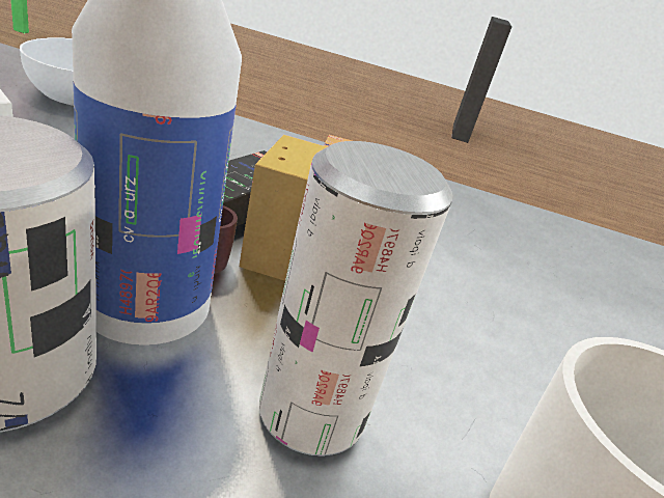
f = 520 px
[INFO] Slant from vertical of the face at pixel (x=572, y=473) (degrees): 2
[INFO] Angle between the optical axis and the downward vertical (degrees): 60
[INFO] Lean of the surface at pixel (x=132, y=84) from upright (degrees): 0
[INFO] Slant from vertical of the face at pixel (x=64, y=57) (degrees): 19
